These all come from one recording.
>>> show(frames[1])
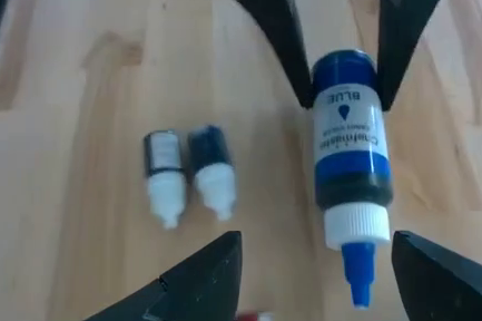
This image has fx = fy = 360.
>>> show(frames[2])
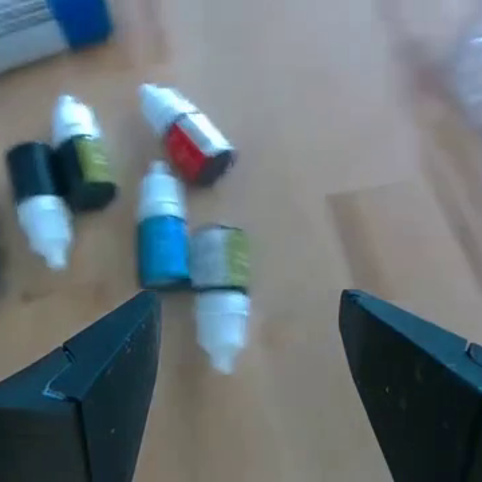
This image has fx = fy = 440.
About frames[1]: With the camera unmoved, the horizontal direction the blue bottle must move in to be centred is left.
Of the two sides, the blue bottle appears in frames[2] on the left.
